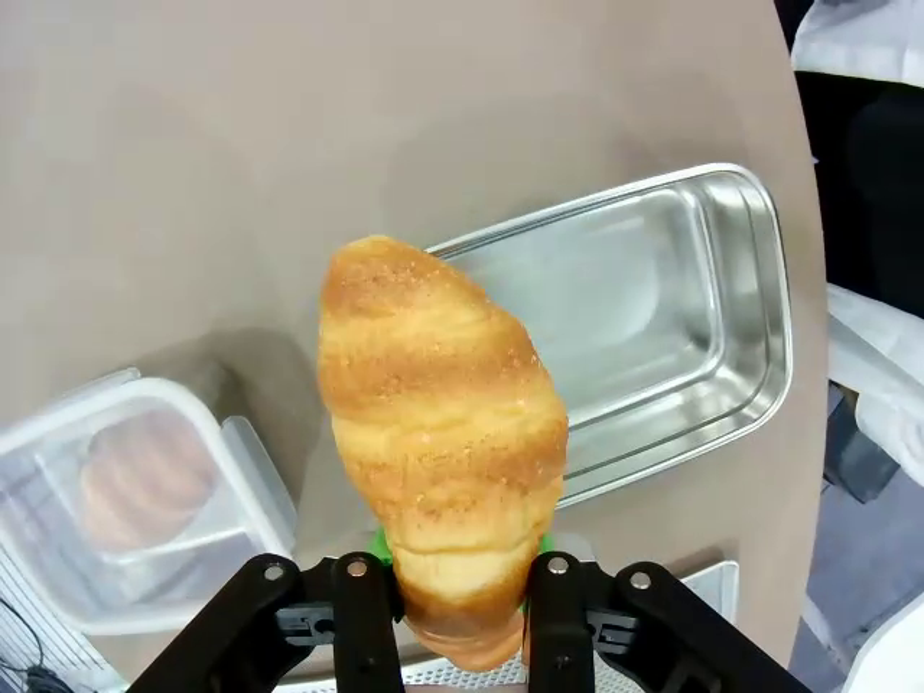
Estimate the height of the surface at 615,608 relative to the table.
roughly 17.5cm
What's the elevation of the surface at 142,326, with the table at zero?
roughly 0.0cm
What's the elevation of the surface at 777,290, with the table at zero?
roughly 5.3cm
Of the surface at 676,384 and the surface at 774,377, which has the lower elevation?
the surface at 676,384
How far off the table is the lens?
roughly 24.5cm
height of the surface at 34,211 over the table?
roughly 0.0cm
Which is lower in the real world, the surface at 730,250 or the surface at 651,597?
the surface at 730,250
